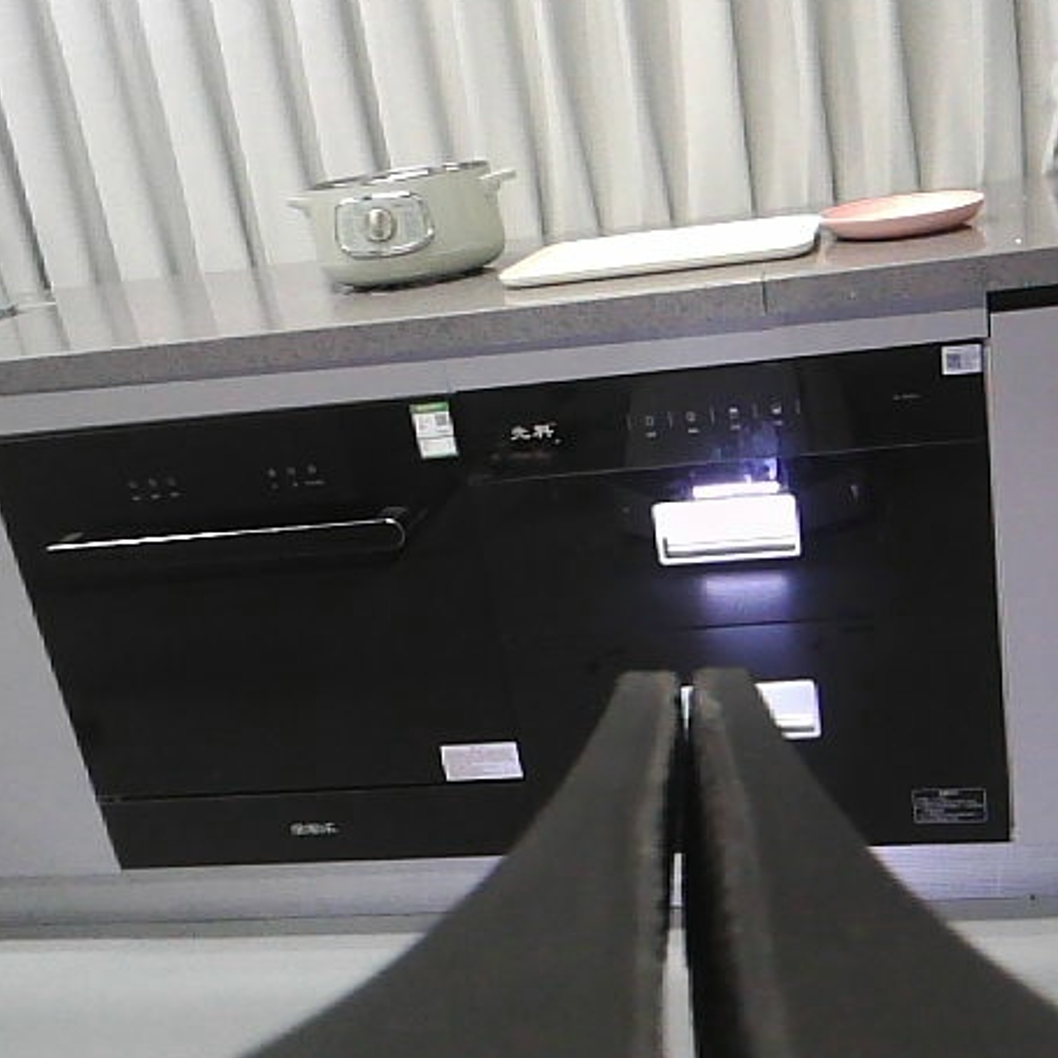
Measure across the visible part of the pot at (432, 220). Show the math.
Physical size ≈ 23.5 cm
Endpoints: (314, 240), (498, 209)
Size in pixels = sqrt((498 - 314)^2 + (240 - 209)^2) = 187 px
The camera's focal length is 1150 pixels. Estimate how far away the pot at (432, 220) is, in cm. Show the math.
Depth = focal length * physical size / size in pixels = 1150 * 23.5 / 187 = 144.5 cm
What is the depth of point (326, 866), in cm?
155.8
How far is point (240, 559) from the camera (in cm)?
138.6
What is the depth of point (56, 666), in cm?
148.5
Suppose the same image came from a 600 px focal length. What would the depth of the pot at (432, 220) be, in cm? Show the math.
Depth = focal length * physical size / size in pixels = 600 * 23.5 / 187 = 75.4 cm
